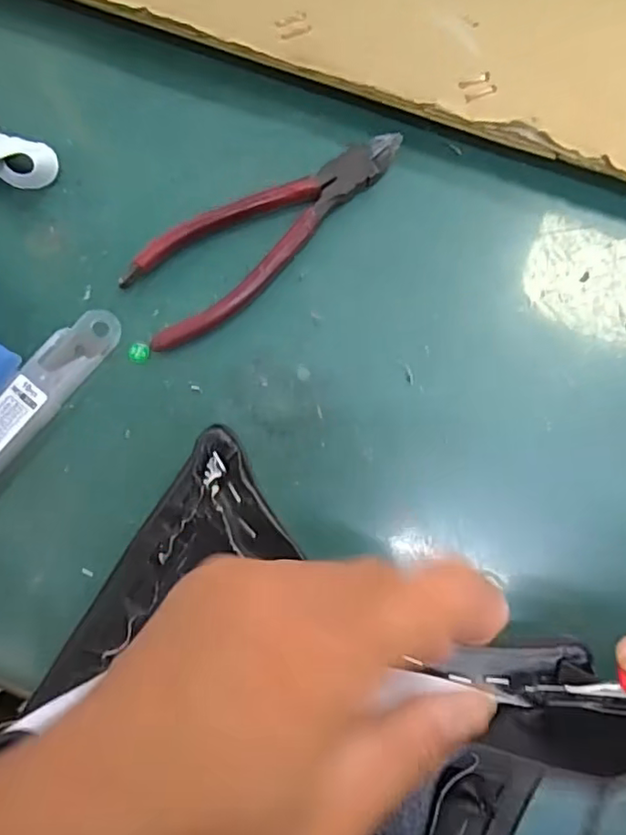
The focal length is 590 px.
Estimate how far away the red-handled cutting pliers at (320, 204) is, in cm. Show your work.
Opposite edges: (118, 286), (401, 143)
True size across the line of sight ≈ 15.7 cm
Size in the image = √((401 − 118)² + (286 − 143)²) = 317 px
Depth = focal length × true size ÷ size in the image = 590 × 15.7 ÷ 317 = 29.2 cm
